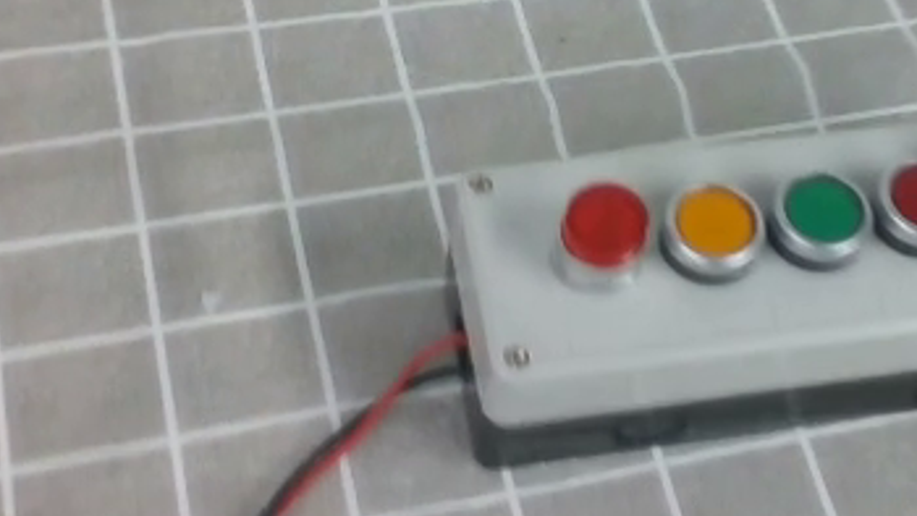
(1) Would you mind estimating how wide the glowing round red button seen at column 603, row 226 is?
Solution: Approximately 2.4 centimeters.
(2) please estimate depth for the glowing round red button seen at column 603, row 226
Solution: Approximately 44.1 centimeters.
